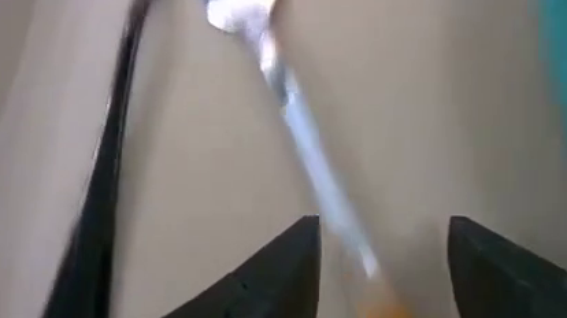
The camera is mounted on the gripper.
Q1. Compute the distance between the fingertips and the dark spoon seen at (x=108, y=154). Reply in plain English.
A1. The gap between the jaw tips and the dark spoon seen at (x=108, y=154) is about 8.2 centimeters.

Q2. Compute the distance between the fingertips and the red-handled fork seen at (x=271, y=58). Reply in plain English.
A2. The gap between the jaw tips and the red-handled fork seen at (x=271, y=58) is about 6.4 centimeters.

